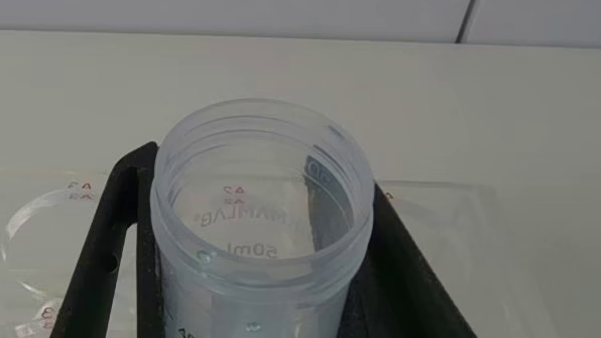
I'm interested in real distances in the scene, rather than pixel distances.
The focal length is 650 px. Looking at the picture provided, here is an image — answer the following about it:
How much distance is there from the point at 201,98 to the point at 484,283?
0.475 feet

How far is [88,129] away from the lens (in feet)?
0.903

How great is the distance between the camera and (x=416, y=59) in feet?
1.148

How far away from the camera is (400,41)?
1.175 feet

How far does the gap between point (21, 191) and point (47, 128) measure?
0.039 metres

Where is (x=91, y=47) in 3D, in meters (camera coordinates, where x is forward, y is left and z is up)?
(0.318, 0.106, 0.062)

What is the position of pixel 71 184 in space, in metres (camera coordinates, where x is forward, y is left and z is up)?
(0.251, 0.092, -0.006)

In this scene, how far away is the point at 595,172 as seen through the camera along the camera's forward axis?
0.305 metres

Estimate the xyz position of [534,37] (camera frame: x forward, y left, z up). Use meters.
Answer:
(0.367, -0.119, 0.068)

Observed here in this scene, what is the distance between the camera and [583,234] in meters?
0.276

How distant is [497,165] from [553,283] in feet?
0.202

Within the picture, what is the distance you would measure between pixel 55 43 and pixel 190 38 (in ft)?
0.226

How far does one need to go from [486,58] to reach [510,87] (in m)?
0.024

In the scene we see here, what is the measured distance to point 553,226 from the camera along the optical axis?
277 mm

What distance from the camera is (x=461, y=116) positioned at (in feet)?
1.049

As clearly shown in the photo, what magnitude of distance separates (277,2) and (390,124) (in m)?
0.085

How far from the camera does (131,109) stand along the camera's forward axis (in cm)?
28.9

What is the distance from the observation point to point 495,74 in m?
0.349
